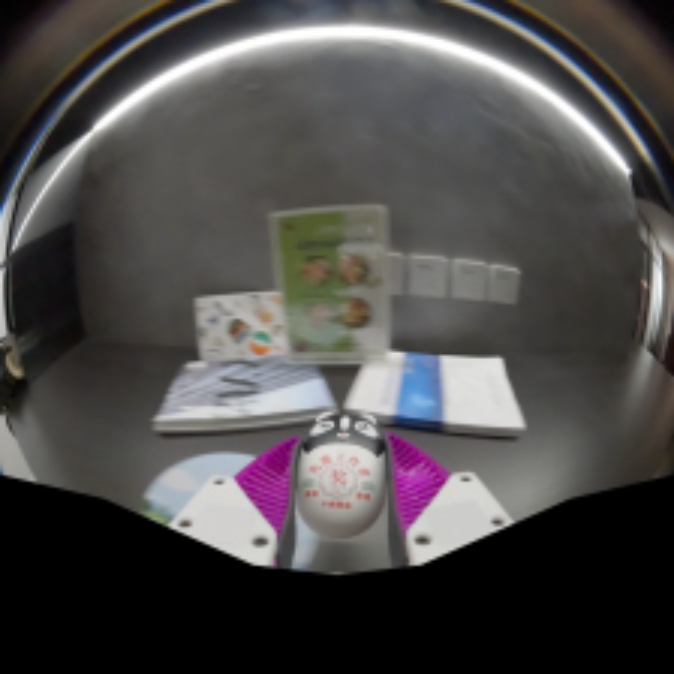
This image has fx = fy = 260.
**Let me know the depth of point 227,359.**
0.564m.

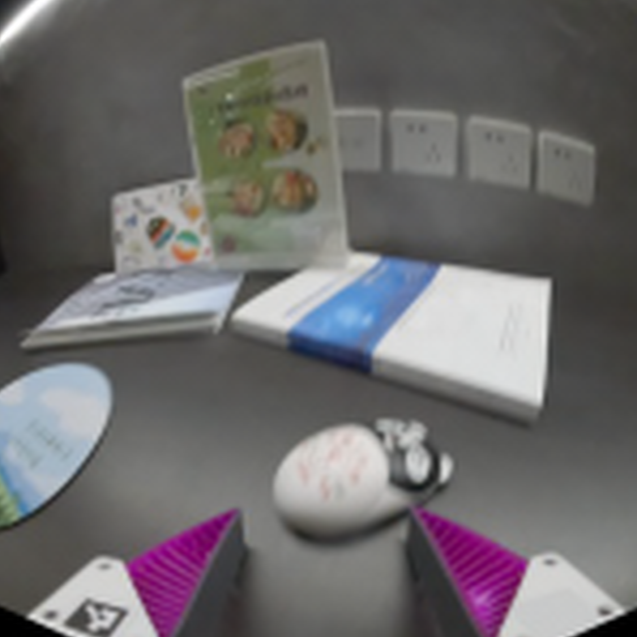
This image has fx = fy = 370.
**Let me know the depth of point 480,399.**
0.269m.

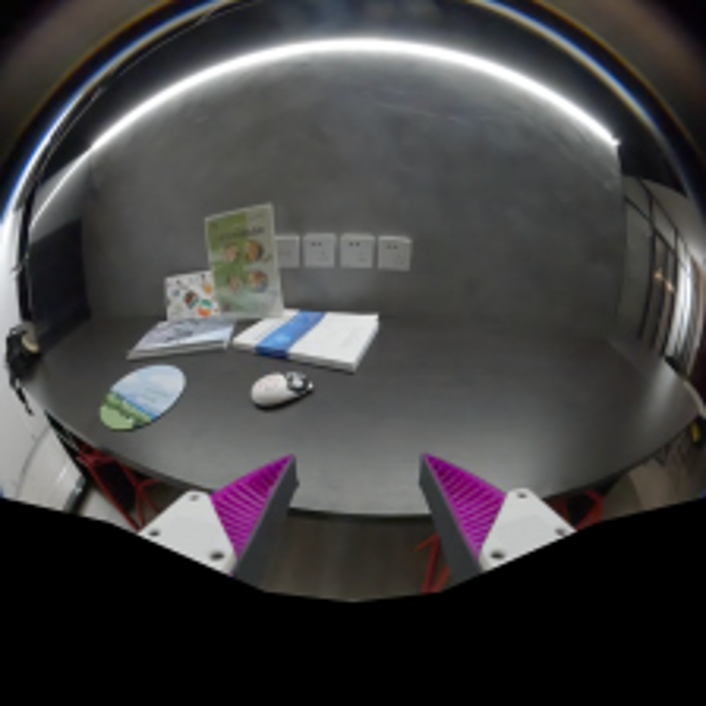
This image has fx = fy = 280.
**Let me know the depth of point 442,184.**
0.623m.

